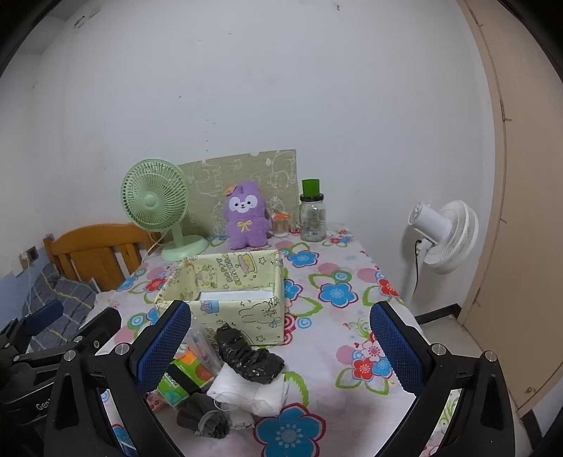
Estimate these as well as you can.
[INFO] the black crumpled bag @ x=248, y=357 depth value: 24.3 cm
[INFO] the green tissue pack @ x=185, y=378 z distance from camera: 21.1 cm
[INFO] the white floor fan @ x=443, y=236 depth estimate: 60.4 cm
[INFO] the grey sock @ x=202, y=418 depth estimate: 16.8 cm
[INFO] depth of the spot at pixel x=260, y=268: 42.0 cm
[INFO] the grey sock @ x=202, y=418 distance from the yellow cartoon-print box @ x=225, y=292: 28.7 cm
